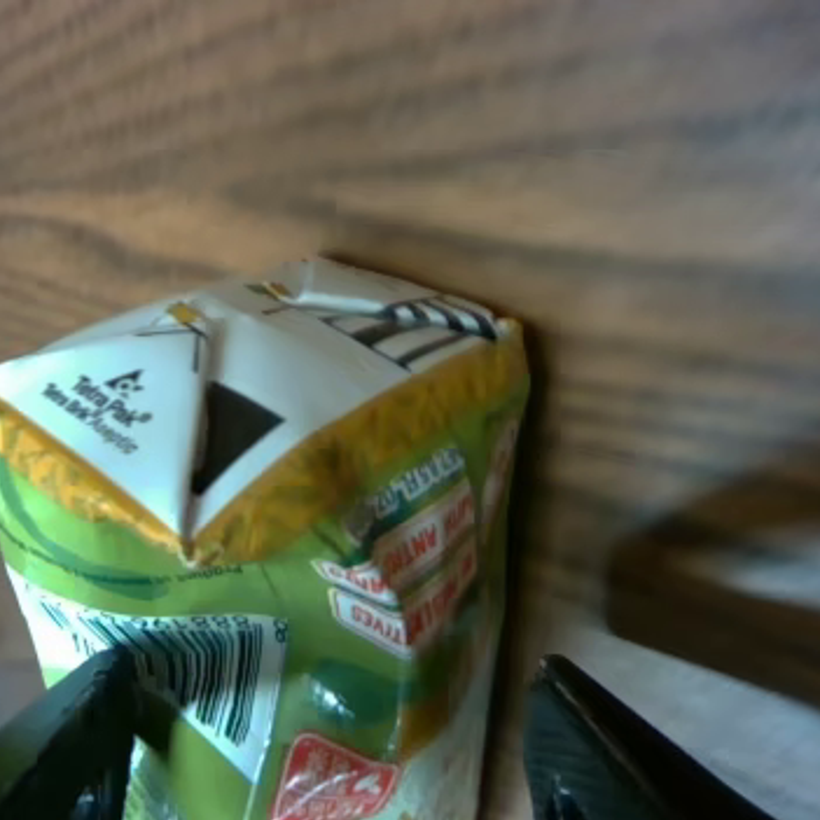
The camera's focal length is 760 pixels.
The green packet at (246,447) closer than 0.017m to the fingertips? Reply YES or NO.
NO
